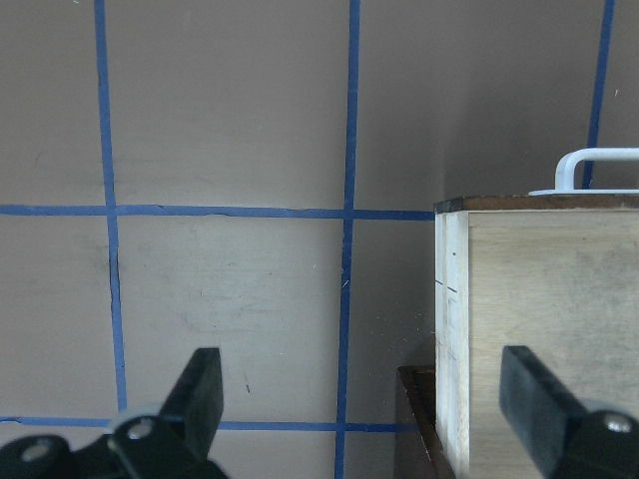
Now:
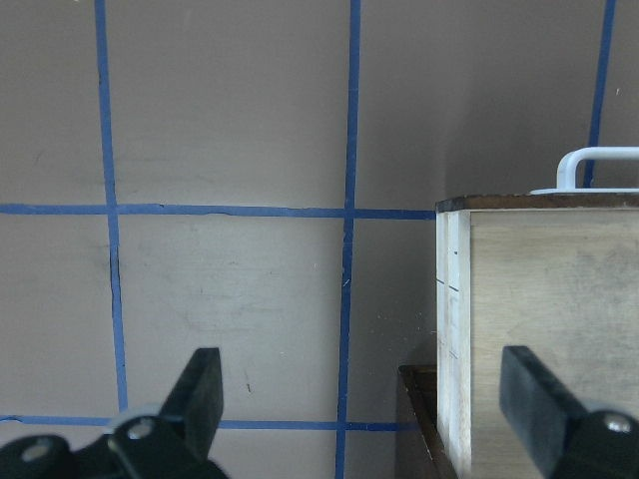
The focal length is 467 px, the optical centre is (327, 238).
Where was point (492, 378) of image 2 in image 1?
[491, 379]
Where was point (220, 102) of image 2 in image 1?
[219, 103]
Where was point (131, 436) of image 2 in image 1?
on the gripper
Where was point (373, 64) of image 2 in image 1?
[372, 65]
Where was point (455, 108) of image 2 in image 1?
[454, 109]
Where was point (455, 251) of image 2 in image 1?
[454, 252]
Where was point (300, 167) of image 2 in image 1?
[299, 168]
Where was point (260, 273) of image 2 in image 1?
[259, 274]
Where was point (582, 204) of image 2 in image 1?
[581, 205]
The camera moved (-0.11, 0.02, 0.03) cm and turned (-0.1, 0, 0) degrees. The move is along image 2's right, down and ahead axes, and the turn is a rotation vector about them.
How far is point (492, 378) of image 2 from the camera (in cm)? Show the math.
In image 1: (491, 379)
Lens distortion: small
Corrected for the turn = (491, 379) rotated by (0.1, 0, 0) degrees = (491, 378)
Parallax in x = 491 − 492 = -1 px, too small to triangulate
Depth ≈ 37.6 cm
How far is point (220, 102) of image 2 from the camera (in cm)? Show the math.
In image 1: (219, 103)
Lens distortion: small
Corrected for the turn = (219, 103) rotated by (0.1, 0, 0) degrees = (219, 102)
Parallax in x = 219 − 220 = -1 px, too small to triangulate
Depth ≈ 45.3 cm
